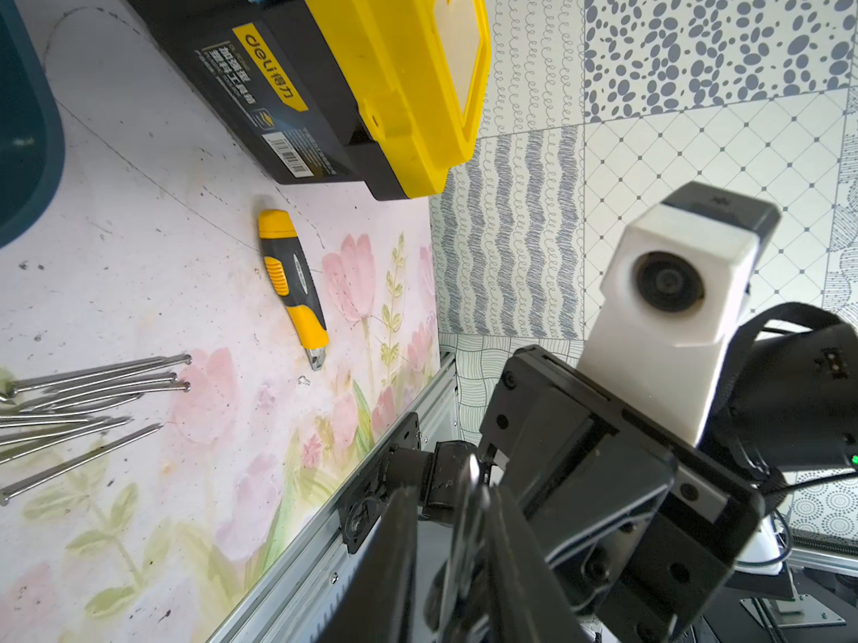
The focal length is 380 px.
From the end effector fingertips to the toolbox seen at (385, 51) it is 21.3 centimeters.
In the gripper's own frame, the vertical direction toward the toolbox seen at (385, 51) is up.
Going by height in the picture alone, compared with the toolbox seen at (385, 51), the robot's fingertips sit lower.
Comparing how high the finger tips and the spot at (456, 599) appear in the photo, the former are higher.
